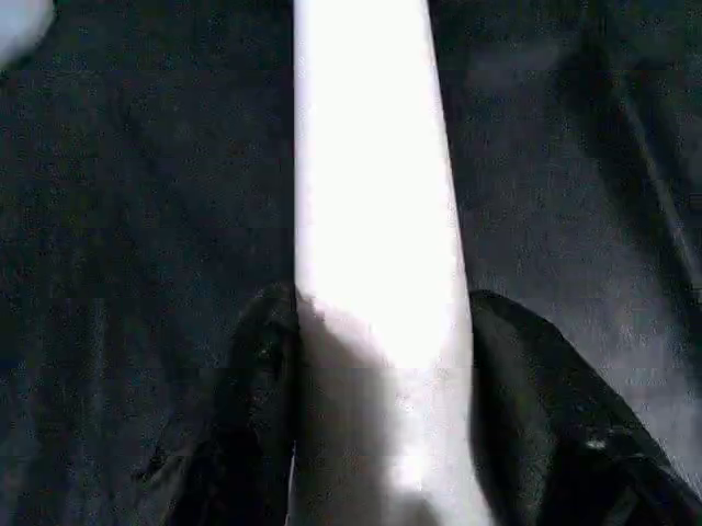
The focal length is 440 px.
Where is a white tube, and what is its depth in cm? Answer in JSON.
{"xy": [384, 459], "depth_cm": 7.9}
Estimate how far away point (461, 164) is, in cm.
15.0
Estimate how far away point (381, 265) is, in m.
0.09
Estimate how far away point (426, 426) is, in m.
0.08
